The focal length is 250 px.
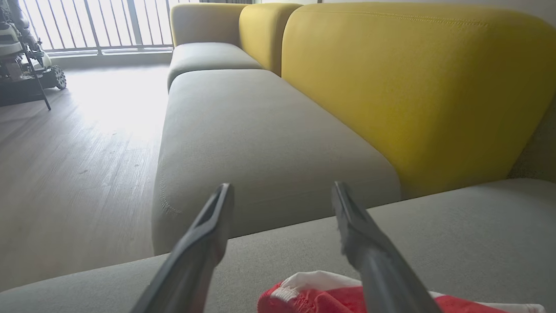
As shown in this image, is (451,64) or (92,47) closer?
(451,64)

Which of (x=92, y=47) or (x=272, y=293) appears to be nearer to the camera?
(x=272, y=293)

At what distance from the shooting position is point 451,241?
34.3 centimetres

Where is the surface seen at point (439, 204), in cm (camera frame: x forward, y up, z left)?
(41.8, -8.1, -27.1)

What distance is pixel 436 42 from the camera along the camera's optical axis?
50.1cm

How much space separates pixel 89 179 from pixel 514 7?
1500mm

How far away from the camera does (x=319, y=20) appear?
3.016ft

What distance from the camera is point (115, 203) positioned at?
0.898m

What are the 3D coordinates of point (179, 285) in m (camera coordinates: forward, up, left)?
(0.062, -0.032, 0.025)

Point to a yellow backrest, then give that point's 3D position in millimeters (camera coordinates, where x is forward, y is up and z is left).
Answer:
[413,86], at (552, 157, -305)

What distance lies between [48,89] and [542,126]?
109.92 inches

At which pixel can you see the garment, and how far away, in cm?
(312, 307), 23.5 cm

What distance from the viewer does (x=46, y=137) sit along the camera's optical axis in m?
1.272

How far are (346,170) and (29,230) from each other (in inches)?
39.52

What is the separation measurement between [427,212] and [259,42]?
1.426 m

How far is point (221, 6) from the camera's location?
1.925 m

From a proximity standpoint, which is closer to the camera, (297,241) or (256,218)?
(297,241)

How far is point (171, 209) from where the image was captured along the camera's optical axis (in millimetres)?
463

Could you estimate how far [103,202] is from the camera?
0.896 m
